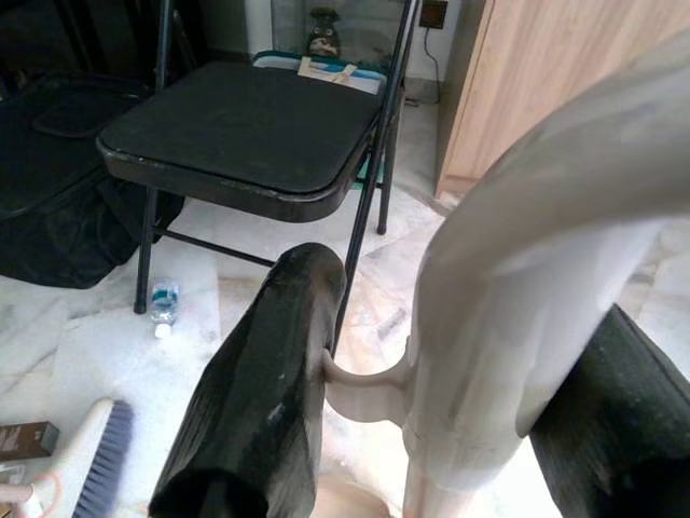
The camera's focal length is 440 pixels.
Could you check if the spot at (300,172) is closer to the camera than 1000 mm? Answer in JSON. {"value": true}
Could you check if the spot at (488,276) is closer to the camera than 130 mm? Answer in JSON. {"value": true}
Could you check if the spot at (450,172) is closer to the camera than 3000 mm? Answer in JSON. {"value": true}
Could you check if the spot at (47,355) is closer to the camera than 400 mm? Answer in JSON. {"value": false}
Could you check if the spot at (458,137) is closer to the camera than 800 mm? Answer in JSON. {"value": false}
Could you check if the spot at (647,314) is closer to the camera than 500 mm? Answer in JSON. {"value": false}
